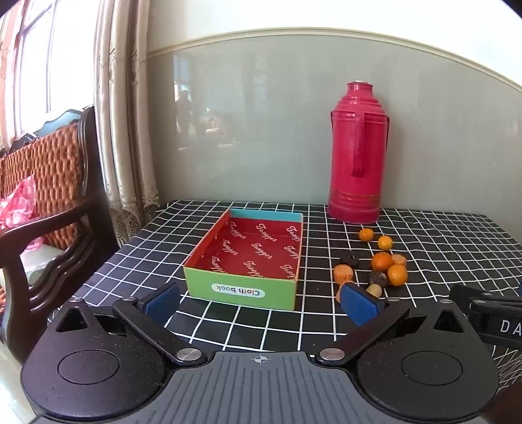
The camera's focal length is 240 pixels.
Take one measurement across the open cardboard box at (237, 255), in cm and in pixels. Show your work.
Actual span ≈ 19.2 cm
Opposite edges: (193, 250), (299, 262)
Span in the image = √((299 − 193)² + (262 − 250)²) = 107 px
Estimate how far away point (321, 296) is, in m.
0.36
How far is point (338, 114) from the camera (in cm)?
52.3
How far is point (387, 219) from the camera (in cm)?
60.5
